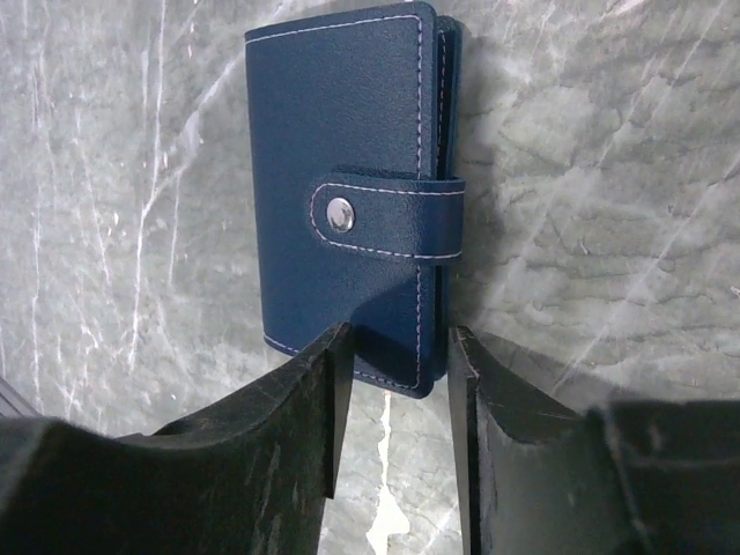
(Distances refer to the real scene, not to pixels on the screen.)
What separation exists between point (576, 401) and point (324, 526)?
0.140 m

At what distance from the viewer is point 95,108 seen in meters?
0.273

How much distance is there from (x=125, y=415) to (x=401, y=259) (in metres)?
0.284

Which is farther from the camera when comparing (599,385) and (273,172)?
(273,172)

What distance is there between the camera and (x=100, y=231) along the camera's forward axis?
302 mm

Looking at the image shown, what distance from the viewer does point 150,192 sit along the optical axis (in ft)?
0.836

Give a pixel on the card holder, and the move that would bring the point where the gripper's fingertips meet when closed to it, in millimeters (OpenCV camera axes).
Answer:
[348,198], offset (-15, -39, -13)

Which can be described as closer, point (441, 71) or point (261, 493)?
point (261, 493)

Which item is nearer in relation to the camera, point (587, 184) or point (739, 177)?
point (739, 177)

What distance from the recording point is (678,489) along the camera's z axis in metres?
0.030

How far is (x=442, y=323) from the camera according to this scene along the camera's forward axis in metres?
0.140

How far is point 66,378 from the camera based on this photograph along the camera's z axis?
1.324 feet

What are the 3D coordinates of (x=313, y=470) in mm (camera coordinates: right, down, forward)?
(-11, 40, 106)

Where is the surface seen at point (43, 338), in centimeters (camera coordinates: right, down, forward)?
(-25.5, 4.7, 41.7)

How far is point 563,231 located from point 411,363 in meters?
0.054

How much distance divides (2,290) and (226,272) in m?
0.342

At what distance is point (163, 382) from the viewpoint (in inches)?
11.54

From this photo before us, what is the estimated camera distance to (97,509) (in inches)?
1.68
